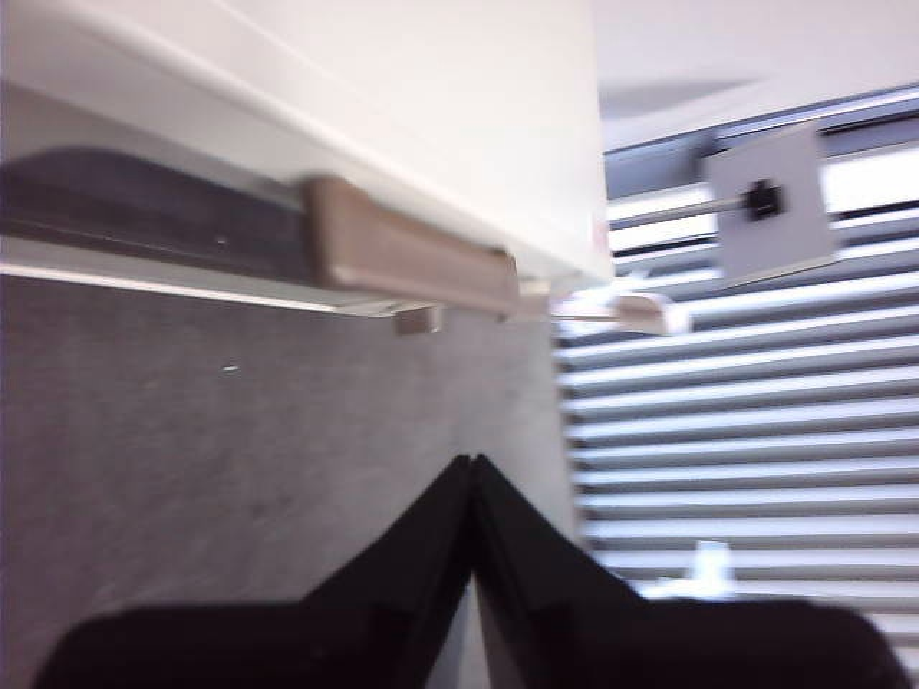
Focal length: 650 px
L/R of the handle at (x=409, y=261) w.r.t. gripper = left
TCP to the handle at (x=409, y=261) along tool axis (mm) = 84
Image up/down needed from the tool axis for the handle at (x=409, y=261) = up
